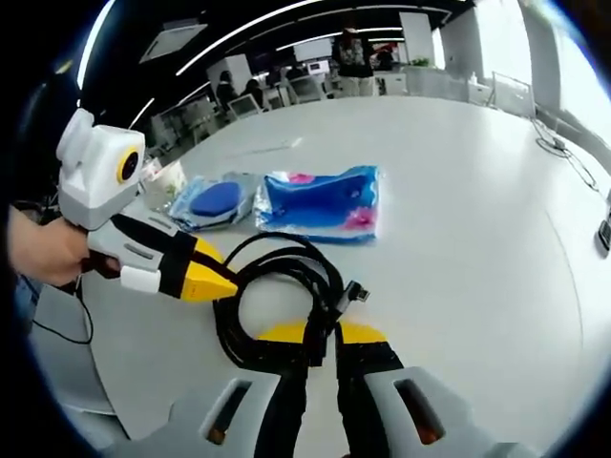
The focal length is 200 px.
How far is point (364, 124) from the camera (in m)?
0.418
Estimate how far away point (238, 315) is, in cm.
15.1
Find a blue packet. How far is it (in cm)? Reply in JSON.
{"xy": [331, 209], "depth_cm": 21.1}
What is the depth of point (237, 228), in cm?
23.8
